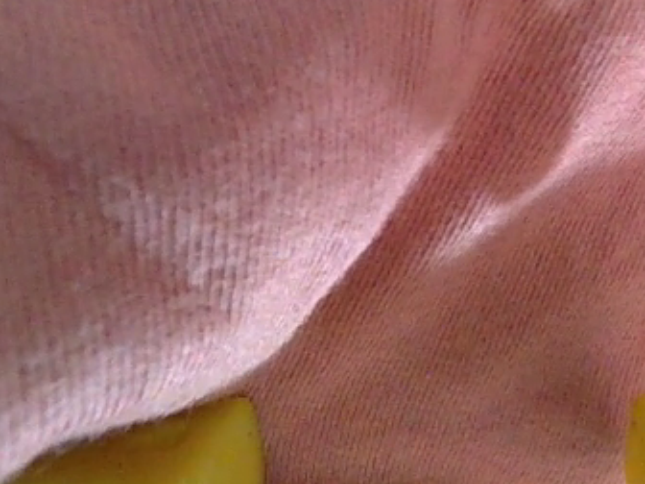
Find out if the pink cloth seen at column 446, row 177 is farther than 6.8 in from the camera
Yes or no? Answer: No.
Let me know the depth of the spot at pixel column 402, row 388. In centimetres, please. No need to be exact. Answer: 10 cm, roughly.
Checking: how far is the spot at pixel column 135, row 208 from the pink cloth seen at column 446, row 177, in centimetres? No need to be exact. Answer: Close to 4 cm.
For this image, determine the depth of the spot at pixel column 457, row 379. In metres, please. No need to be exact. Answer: Close to 0.10 m.
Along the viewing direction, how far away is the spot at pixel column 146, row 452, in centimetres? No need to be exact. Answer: The depth is 8 cm.
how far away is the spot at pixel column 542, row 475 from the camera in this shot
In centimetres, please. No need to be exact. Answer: About 10 cm from the camera.
